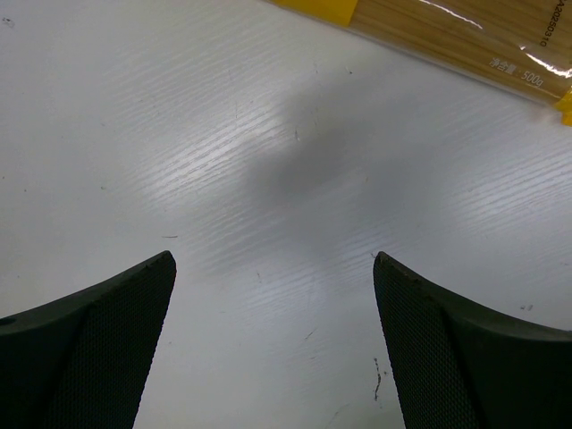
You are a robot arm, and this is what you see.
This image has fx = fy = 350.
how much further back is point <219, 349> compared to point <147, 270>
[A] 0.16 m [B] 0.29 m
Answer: [A] 0.16 m
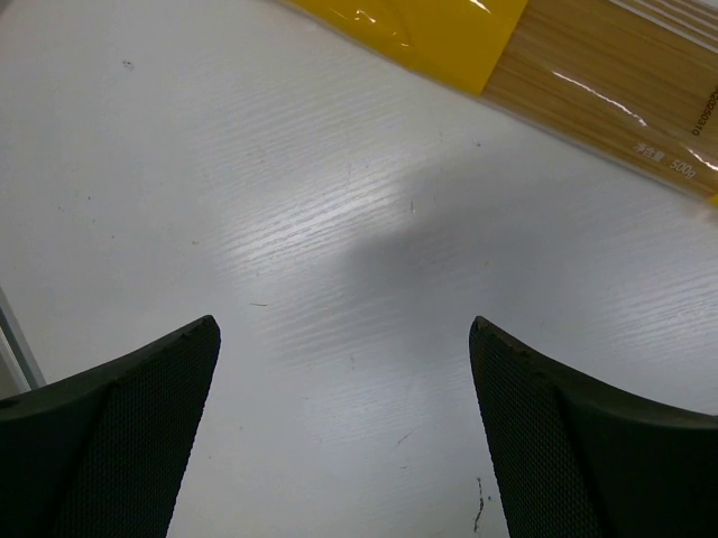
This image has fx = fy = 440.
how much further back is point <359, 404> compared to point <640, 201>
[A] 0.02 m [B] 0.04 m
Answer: [B] 0.04 m
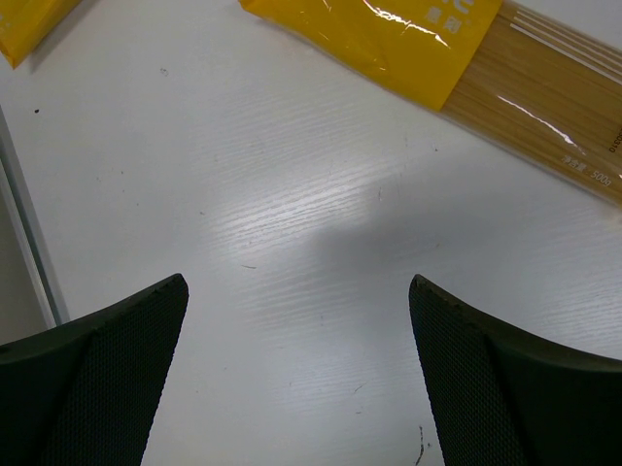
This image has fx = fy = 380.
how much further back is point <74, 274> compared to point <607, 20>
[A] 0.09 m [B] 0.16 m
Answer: [A] 0.09 m
